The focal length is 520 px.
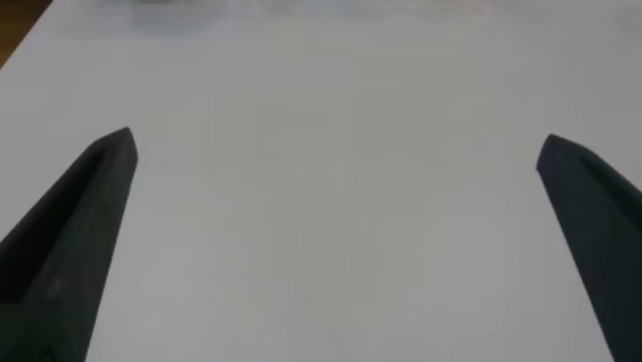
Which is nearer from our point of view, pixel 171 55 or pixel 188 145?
pixel 188 145

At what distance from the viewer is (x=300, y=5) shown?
0.480 m

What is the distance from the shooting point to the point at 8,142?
334 millimetres

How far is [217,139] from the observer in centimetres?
34.2

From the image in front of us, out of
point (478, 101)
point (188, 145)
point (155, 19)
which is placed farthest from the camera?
point (155, 19)

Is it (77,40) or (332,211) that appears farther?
(77,40)

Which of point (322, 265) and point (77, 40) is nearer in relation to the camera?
point (322, 265)

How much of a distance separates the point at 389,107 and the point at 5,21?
2099 millimetres

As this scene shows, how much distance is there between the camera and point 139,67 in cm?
40.0

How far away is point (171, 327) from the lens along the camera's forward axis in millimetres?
244

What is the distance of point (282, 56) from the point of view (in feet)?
1.362

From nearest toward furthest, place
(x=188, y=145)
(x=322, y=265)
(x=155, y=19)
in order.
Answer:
(x=322, y=265)
(x=188, y=145)
(x=155, y=19)

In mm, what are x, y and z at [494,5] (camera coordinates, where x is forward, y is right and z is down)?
(483, 161, -163)

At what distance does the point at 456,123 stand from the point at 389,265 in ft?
0.435

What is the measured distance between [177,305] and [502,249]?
17.3 centimetres

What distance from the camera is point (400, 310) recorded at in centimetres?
25.5

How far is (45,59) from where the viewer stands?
0.407m

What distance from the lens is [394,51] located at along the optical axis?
0.424m

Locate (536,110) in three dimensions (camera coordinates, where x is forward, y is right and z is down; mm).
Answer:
(369, 151, -50)

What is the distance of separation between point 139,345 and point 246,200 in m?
0.102

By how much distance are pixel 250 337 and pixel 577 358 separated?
0.149m

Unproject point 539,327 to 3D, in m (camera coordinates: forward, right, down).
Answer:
(0.251, 0.103, 0.069)

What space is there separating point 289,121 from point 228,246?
11.2 cm
